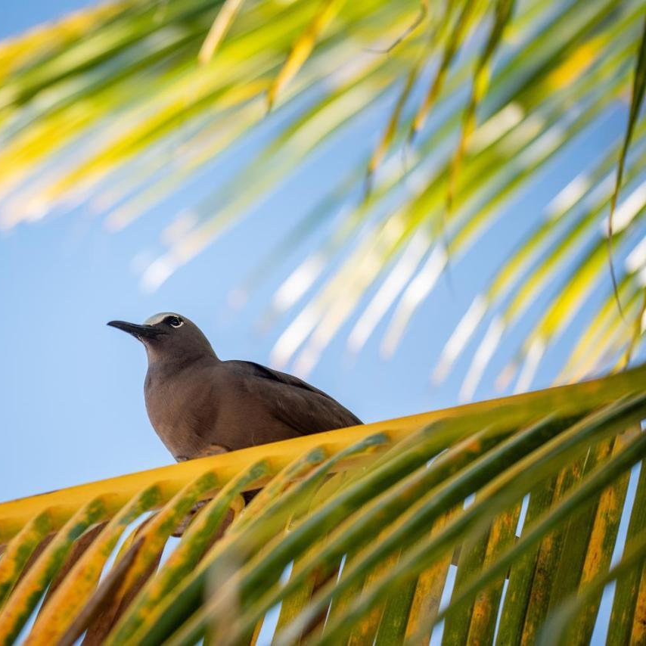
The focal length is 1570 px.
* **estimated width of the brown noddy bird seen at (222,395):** 0.3 feet.
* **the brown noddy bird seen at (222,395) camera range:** 5.2 feet.
